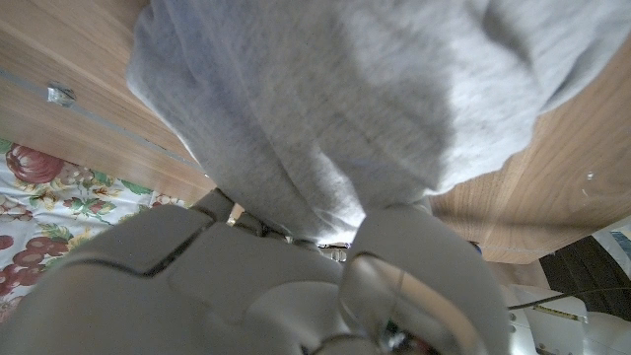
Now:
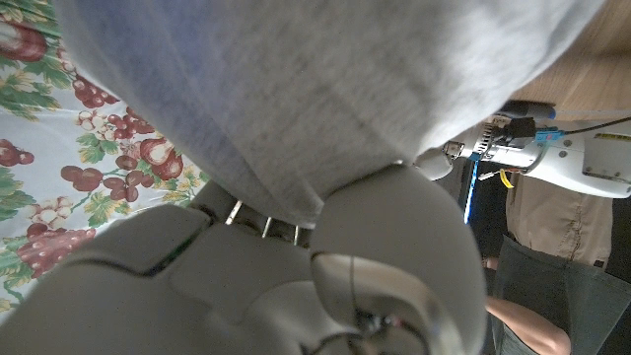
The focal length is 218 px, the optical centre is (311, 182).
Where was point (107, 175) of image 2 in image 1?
out of view
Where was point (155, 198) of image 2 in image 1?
out of view
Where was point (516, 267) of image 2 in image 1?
out of view
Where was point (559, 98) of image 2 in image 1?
[480, 239]
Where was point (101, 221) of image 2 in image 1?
out of view
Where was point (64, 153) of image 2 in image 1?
out of view
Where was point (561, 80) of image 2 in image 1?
[476, 230]
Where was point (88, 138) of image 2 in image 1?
out of view
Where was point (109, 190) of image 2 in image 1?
out of view
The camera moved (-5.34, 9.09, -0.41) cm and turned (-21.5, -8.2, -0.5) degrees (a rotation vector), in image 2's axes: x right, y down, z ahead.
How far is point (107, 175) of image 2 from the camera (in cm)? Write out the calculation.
Match in image 1: out of view, so can't triangulate
Estimated depth ~ 41.9 cm
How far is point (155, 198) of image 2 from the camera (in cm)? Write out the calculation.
Match in image 1: out of view, so can't triangulate
Estimated depth ~ 47.4 cm
